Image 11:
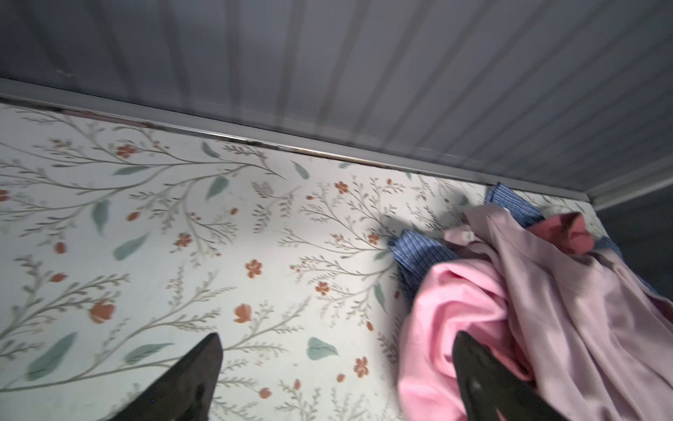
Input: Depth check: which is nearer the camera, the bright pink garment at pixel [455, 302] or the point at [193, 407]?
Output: point at [193, 407]
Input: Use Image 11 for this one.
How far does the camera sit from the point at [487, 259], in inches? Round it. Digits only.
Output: 11
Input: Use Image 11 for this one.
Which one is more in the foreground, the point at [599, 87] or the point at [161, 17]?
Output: point at [161, 17]
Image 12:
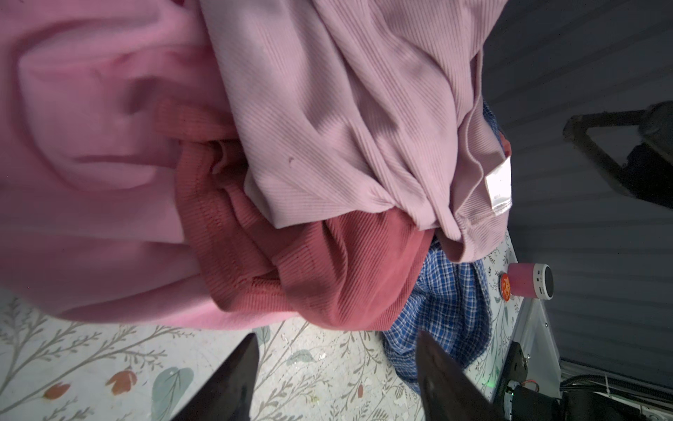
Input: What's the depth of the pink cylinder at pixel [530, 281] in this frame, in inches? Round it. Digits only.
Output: 17
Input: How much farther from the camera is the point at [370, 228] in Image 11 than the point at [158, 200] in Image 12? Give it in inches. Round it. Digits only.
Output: 8
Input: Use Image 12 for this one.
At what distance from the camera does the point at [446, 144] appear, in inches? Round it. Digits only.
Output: 6
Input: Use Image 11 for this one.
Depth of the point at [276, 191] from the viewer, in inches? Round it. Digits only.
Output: 11
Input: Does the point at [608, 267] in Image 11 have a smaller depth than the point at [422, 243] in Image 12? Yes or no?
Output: No
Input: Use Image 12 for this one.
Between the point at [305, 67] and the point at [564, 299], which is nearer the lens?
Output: point at [305, 67]
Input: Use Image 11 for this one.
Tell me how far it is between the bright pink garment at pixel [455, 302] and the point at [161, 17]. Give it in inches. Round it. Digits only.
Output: 15
